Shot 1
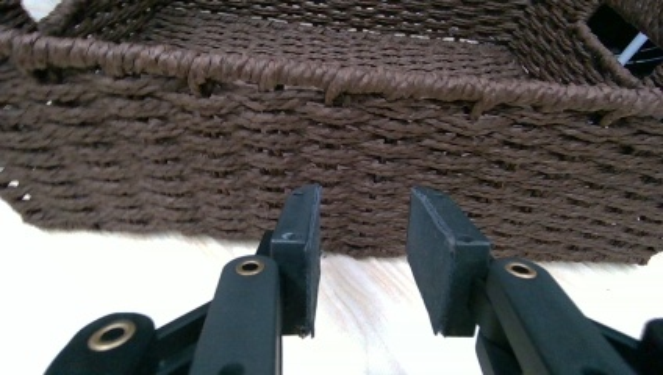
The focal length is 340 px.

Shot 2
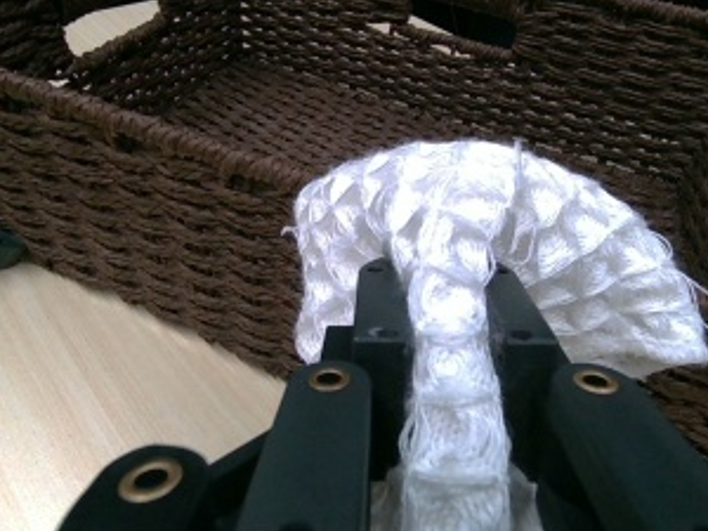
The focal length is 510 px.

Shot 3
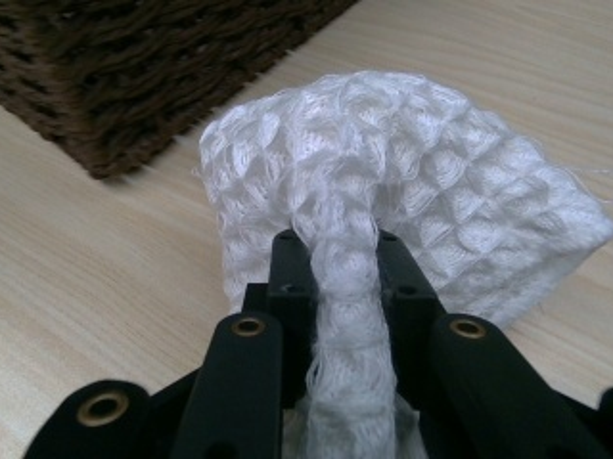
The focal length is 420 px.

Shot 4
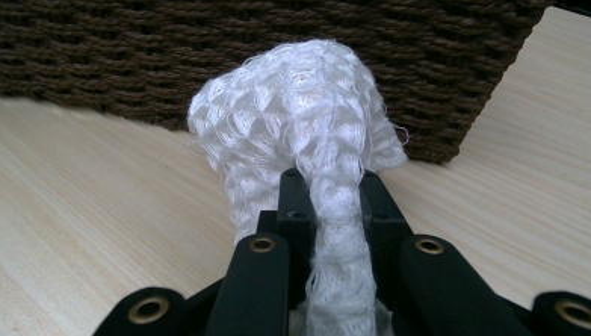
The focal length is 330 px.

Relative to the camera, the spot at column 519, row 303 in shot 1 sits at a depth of 5.8 centimeters.
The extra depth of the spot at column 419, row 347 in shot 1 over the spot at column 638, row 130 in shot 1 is 3.5 centimeters.
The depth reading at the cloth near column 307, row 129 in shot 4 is 9.5 centimeters.
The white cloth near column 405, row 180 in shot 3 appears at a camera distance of 10.0 centimeters.
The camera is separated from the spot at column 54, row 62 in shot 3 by 12.4 centimeters.
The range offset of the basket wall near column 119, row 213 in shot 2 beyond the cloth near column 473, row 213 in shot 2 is 12.1 centimeters.
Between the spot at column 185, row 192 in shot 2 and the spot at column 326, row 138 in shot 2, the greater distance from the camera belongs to the spot at column 326, row 138 in shot 2.
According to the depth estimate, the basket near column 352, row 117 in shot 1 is 13.7 centimeters from the camera.
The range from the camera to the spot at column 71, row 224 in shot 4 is 18.3 centimeters.
